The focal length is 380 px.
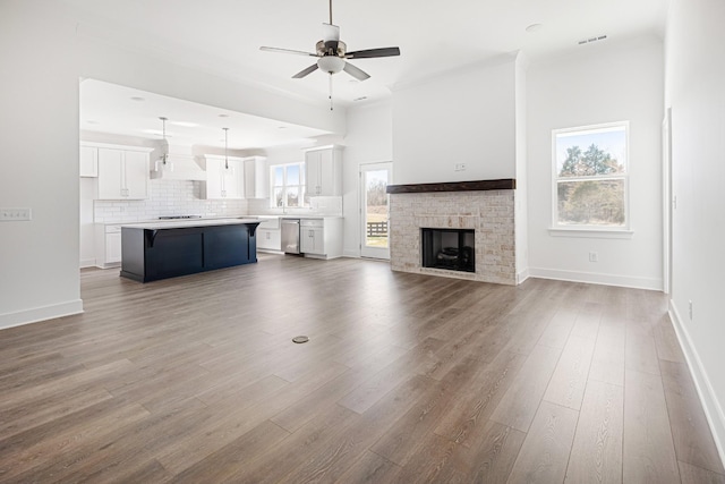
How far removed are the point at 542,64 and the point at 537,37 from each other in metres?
0.90

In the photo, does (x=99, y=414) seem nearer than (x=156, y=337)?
Yes

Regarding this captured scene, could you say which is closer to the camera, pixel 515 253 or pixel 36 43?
pixel 36 43

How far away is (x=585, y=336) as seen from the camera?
129 inches

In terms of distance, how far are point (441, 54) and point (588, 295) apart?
12.4 feet

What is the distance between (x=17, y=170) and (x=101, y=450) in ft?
10.9

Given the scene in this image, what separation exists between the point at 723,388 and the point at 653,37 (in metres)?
4.88

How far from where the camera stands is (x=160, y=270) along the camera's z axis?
6.06 m

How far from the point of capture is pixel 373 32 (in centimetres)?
462

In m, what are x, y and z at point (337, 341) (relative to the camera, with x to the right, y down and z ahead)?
(-0.22, 0.84, 3.19)

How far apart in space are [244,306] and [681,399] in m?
3.90

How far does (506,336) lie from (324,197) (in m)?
6.34

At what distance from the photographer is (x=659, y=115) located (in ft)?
16.0

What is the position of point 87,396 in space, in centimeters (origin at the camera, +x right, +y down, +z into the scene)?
(-167, 93, 229)

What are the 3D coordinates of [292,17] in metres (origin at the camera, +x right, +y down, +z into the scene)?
(-0.78, -2.52, 4.25)

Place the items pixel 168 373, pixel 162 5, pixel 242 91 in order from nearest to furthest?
pixel 168 373, pixel 162 5, pixel 242 91

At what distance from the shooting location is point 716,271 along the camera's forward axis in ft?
6.42

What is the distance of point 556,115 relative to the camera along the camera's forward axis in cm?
557

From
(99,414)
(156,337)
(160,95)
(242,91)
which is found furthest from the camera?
(242,91)

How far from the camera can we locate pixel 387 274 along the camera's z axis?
6.31 m

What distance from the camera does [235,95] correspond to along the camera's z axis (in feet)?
19.5

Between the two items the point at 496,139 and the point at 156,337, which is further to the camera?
the point at 496,139

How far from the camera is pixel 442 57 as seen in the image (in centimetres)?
540
